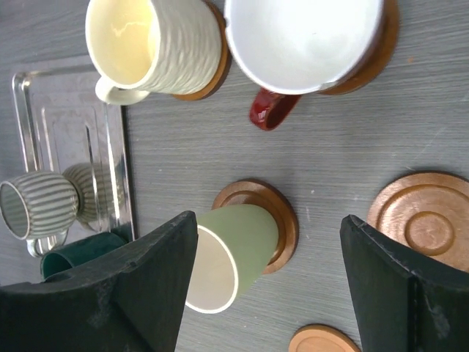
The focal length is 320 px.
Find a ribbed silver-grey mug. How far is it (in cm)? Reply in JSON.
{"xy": [37, 196], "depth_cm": 43.7}
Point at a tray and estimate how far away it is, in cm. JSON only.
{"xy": [72, 126], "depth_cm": 47.7}
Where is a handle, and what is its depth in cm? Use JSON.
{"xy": [272, 104], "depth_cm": 24.1}
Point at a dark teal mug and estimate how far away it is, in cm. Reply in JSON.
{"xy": [76, 253], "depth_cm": 41.5}
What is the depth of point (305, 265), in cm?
34.8
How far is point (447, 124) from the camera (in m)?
0.262
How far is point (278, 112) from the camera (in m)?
0.259
